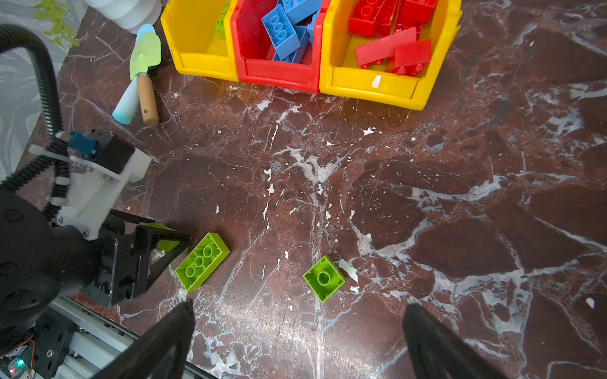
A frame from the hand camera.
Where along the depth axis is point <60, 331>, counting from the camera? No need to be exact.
13 inches

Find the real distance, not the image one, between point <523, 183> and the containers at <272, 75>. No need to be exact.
12 inches

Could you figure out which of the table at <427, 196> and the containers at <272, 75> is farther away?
the containers

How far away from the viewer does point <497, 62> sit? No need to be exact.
10 inches

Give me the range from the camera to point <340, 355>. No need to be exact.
9 inches

